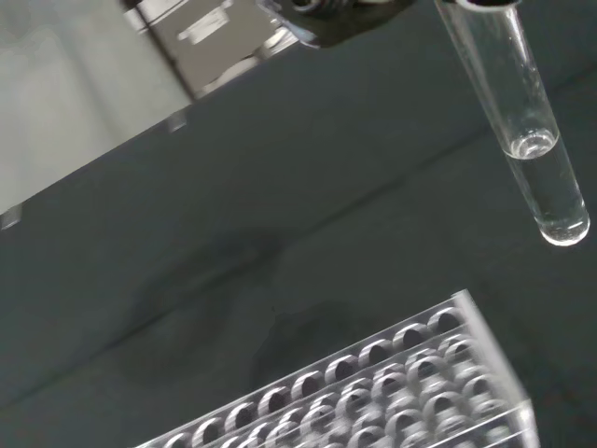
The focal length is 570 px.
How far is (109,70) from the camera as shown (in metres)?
1.436

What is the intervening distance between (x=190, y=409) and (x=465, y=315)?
0.246 metres

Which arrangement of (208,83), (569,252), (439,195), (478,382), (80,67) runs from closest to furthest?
1. (478,382)
2. (569,252)
3. (439,195)
4. (80,67)
5. (208,83)

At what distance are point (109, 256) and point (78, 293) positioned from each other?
0.052m

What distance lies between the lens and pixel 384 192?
54.7cm

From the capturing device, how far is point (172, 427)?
471mm

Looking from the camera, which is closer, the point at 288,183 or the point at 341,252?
the point at 341,252

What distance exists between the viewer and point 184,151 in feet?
2.360

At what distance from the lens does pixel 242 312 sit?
1.703 ft

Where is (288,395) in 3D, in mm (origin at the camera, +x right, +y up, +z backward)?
(-10, -133, -445)

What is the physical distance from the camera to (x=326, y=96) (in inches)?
26.78

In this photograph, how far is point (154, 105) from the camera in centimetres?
153.2

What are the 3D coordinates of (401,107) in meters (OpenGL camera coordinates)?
(0.108, 0.127, -0.617)

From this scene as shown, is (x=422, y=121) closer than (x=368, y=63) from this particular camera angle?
Yes

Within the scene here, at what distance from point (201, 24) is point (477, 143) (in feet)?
5.429

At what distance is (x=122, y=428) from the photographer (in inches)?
19.20

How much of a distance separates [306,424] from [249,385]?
6.6 cm

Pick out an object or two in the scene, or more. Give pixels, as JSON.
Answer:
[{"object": "test tube", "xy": [522, 122]}]
